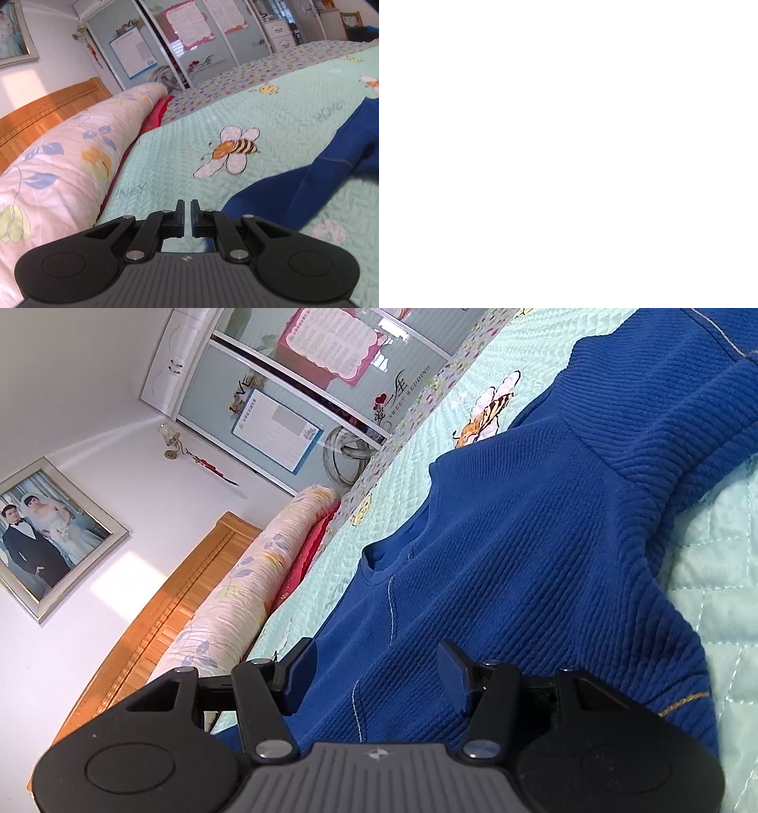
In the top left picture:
Q: How far is the mint quilt at pixel (179, 147) from where the picture was taken?
1: 0.253 m
2: 0.508 m
A: 2
Q: Please report the distance between the lens and the printed bee at pixel (233, 148).
1: 0.746 m
2: 0.381 m
3: 1.461 m
A: 2
Q: How far back from the lens is the red cloth at pixel (156, 113)?
1: 1.003 m
2: 1.547 m
A: 1
Q: How far does the camera sit from the long floral bolster at pixel (66, 166)?
1: 0.826 m
2: 0.513 m
3: 0.319 m
4: 0.198 m
A: 3
Q: Along the viewing direction, how far away is pixel (142, 145)?
1: 0.630 m
2: 1.088 m
A: 1
Q: Let me know the depth of pixel (226, 119).
1: 1.106 m
2: 2.342 m
3: 0.522 m
4: 0.247 m
A: 3
